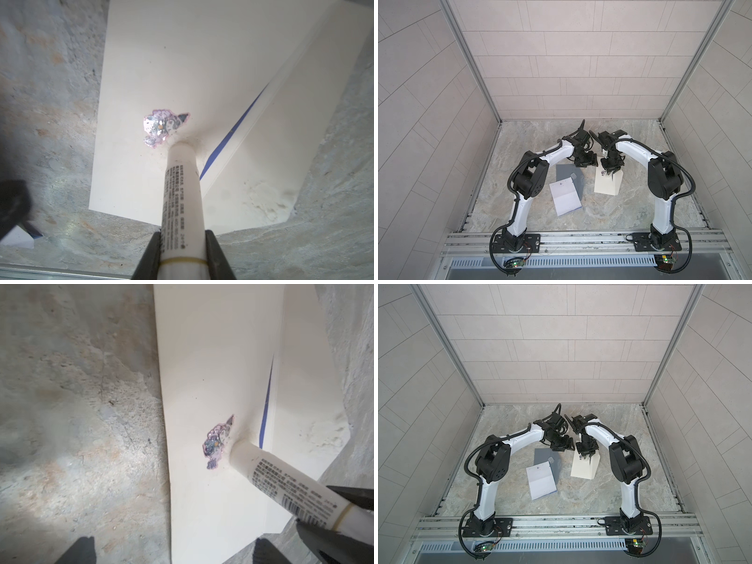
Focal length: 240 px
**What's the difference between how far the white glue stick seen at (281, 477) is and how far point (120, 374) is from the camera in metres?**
about 0.037 metres

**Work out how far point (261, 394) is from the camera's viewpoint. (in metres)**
about 0.189 metres

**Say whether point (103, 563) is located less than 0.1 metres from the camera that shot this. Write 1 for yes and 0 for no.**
0

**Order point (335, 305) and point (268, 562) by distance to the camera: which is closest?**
point (268, 562)

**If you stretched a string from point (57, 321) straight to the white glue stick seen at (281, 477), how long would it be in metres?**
about 0.151 metres

